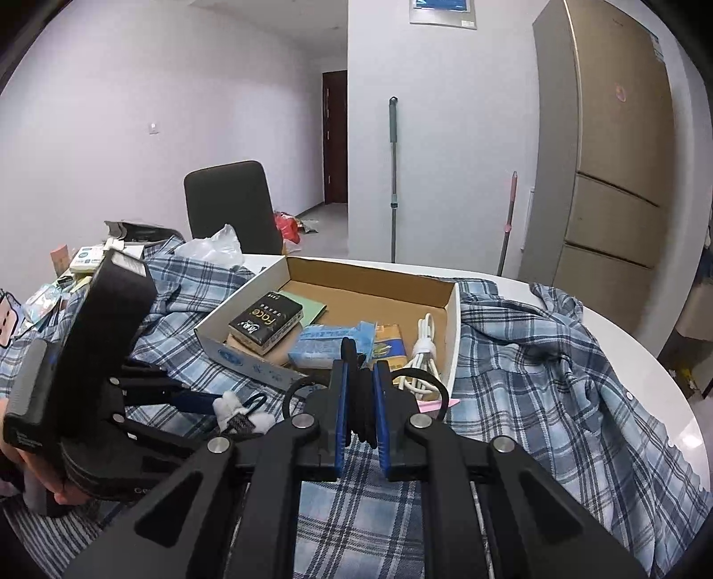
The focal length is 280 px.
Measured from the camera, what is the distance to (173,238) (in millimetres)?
476

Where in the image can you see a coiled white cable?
(424,348)

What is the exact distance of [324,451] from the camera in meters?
0.070

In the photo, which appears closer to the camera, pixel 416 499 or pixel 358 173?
pixel 416 499

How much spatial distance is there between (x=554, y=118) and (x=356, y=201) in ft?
3.481

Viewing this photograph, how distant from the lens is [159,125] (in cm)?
120.2

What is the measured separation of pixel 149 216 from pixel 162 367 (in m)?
1.716

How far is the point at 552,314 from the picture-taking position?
0.261 m

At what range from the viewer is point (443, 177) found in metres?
1.180

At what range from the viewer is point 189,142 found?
1.512 meters

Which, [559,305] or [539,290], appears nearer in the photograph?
[559,305]

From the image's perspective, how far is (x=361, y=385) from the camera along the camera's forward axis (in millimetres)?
109

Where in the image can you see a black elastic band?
(363, 414)

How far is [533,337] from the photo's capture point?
24.0 centimetres

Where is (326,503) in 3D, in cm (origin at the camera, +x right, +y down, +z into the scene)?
(-1.9, 13.8, 14.5)

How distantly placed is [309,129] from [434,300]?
12.310 ft

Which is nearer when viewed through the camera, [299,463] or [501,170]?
[299,463]

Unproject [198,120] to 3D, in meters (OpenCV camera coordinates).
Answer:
(-1.192, -1.353, 1.521)

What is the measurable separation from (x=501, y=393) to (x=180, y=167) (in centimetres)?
216.3
